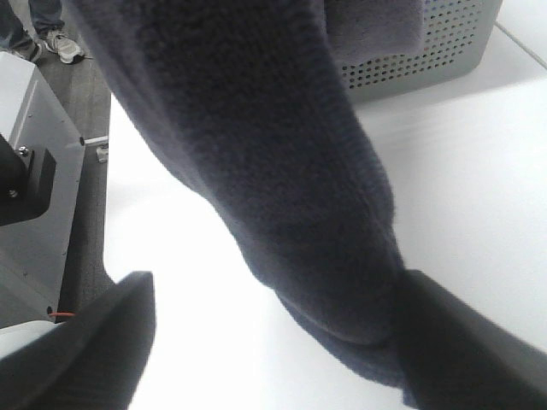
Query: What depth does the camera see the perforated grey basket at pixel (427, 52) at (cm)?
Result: 49.0 cm
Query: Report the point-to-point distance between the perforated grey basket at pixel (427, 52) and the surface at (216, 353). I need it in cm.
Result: 39.1 cm
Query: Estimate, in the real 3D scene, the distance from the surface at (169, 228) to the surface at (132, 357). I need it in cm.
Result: 34.9 cm
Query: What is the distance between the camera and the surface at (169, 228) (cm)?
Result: 44.3 cm
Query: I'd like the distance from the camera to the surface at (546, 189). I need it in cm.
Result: 43.6 cm
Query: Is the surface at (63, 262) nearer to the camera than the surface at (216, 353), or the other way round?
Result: The surface at (216, 353)
